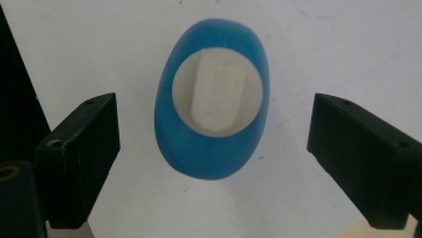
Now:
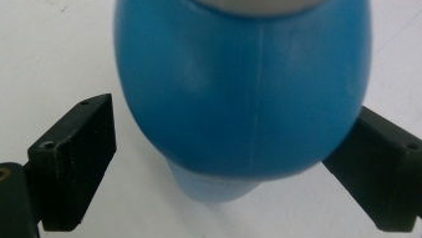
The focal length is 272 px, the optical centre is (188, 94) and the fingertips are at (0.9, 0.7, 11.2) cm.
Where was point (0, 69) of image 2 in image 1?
[58, 33]
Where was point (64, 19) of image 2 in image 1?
[110, 0]
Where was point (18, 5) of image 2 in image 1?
out of view
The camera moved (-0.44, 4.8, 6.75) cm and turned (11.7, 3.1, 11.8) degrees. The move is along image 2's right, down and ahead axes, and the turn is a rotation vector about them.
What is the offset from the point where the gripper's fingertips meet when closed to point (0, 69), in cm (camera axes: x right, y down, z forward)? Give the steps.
Same point in image 1: (58, 33)
Lens distortion: small
With the camera's turn undone = (58, 33) rotated by (-11.7, -3.1, -11.8) degrees = (37, 118)
Parallax in y = 118 - 69 = 49 px
Pixels from centre = 118 - 94 = 24 px
Depth = (focal length × move down - pixels from centre × move ahead) / parallax = (272 × 4.8 - 24 × 6.75) / 49 = (1305.6 - 162) / 49 = 1143.6 / 49 = 23.3 cm
Right of the camera ≈ -16.4 cm
Down from the camera ≈ -2.2 cm
Offset = (right, down, depth) - fingertips = (-16.4, -2.2, 23.3) - (0.9, 0.7, 11.2) = (-17.3, -2.9, 12.1) cm
Would the fingertips close on that exact spot? no
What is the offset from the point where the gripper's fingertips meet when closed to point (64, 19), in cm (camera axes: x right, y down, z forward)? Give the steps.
Same point in image 1: (110, 0)
Lens distortion: small
With the camera's turn undone = (110, 0) rotated by (-11.7, -3.1, -11.8) degrees = (86, 76)
Parallax in y = 76 - 19 = 57 px
Pixels from centre = 76 - 94 = -18 px
Depth = (focal length × move down - pixels from centre × move ahead) / parallax = (272 × 4.8 - (-18) × 6.75) / 57 = (1305.6 - (-121.5)) / 57 = 1427.1 / 57 = 25.0 cm
Right of the camera ≈ -11.6 cm
Down from the camera ≈ -7.0 cm
Offset = (right, down, depth) - fingertips = (-11.6, -7.0, 25.0) - (0.9, 0.7, 11.2) = (-12.5, -7.7, 13.8) cm
Would the fingertips close on that exact spot? no
